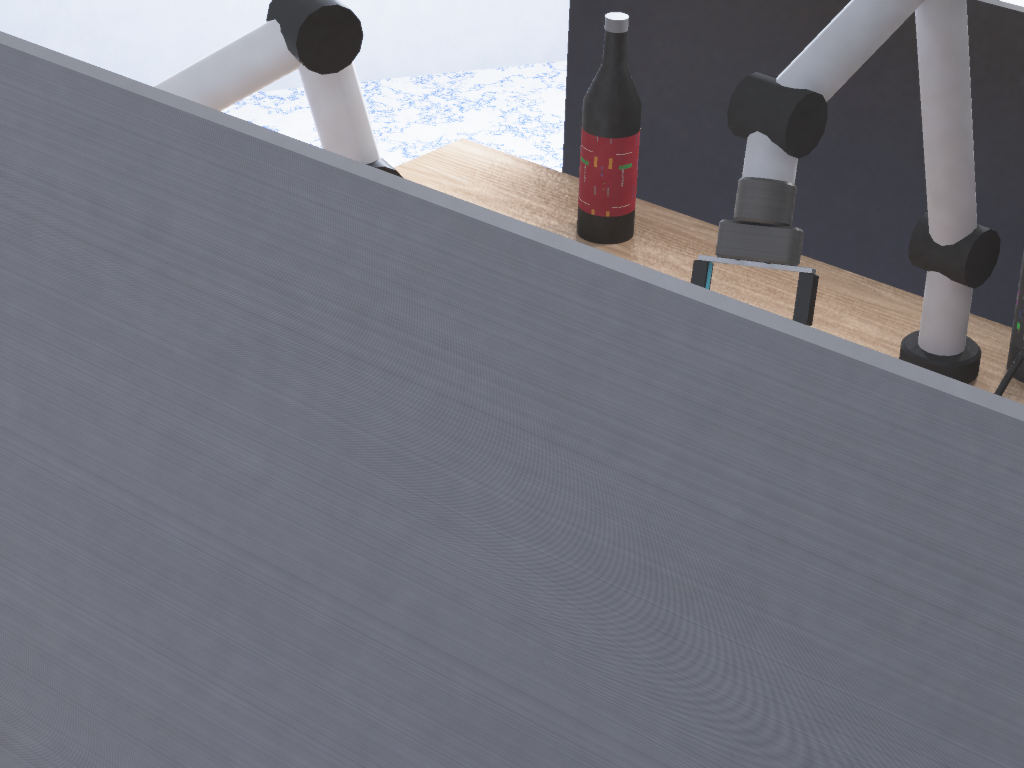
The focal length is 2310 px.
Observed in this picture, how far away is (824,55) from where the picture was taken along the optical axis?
240.5 centimetres

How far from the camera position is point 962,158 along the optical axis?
2.565 meters

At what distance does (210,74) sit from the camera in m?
2.600

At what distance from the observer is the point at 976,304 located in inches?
125.55

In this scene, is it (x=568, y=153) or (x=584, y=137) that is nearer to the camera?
(x=584, y=137)

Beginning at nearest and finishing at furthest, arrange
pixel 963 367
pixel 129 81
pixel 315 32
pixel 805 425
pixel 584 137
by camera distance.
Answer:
1. pixel 805 425
2. pixel 129 81
3. pixel 315 32
4. pixel 963 367
5. pixel 584 137

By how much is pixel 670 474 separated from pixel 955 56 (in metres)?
0.983

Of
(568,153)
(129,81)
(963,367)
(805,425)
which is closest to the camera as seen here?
(805,425)

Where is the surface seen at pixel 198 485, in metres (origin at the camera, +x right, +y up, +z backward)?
(-0.276, -0.089, -2.037)

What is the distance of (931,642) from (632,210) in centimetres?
153.3

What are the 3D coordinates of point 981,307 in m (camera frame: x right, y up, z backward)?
(0.647, 0.105, -3.185)

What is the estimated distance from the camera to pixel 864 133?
10.527ft

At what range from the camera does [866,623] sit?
1595 mm

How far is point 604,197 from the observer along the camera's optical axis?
300.8 cm

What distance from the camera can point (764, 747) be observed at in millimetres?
1700

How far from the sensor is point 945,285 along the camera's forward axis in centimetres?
266.9

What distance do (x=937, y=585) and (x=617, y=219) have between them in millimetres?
1530

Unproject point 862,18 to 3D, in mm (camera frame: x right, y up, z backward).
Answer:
(364, 380, -2402)

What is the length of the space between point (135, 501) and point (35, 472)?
14.3 cm

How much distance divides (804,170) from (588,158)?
438mm

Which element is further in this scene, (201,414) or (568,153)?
(568,153)

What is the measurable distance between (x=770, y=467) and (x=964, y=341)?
117.3 cm

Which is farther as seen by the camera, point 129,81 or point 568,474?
point 129,81
